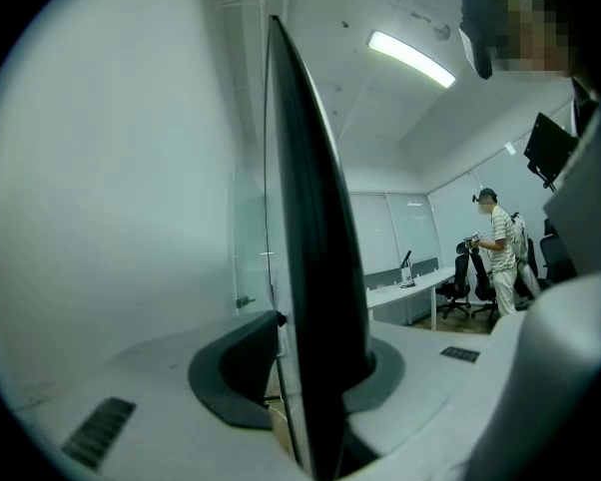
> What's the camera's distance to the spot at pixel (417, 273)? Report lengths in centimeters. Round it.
around 220 centimeters
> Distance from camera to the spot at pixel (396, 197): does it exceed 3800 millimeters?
no
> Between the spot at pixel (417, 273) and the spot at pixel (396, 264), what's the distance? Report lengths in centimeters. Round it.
around 51 centimeters
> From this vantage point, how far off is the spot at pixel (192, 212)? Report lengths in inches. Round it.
around 26 inches
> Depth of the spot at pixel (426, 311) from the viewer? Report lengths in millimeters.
around 2142 millimeters
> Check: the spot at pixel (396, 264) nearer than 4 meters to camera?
yes
